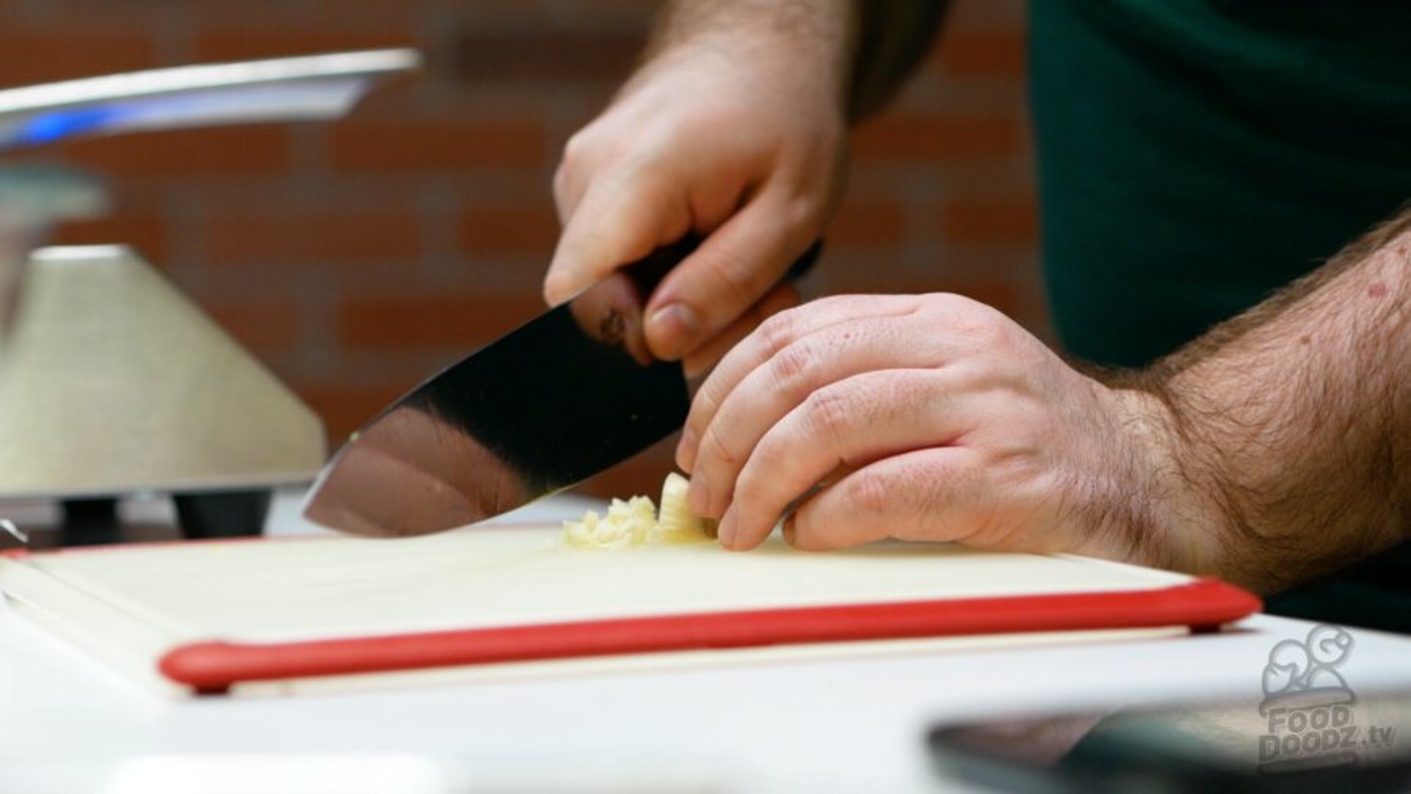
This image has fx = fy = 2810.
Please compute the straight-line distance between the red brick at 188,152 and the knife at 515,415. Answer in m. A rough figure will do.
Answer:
about 1.2 m
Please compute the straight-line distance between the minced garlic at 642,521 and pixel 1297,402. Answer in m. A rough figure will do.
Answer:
about 0.3 m
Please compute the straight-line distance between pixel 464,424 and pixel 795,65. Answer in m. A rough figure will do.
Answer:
about 0.3 m
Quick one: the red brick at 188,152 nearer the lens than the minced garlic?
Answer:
no
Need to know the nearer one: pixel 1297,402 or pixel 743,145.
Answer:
pixel 1297,402
